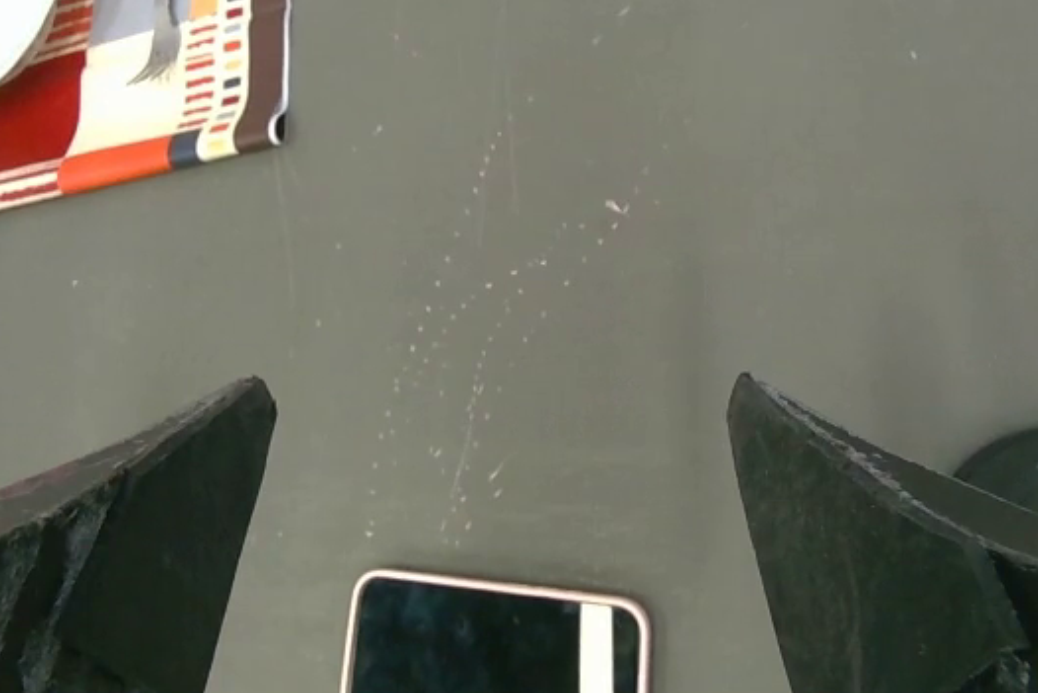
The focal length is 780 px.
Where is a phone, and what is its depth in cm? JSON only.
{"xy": [460, 664], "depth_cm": 37.4}
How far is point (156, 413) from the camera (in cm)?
47.5
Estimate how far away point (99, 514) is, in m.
0.086
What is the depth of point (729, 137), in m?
0.414
